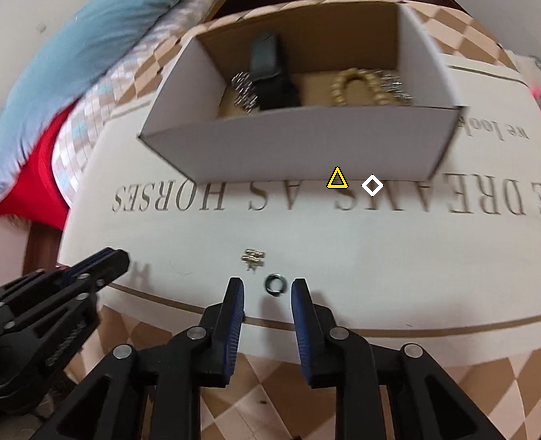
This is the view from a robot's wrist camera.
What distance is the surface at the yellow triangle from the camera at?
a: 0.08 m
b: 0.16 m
b: 0.16 m
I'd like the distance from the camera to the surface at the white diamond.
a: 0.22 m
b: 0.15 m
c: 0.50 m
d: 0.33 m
b: 0.15 m
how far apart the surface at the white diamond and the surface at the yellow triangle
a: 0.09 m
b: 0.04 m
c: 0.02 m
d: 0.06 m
c: 0.02 m
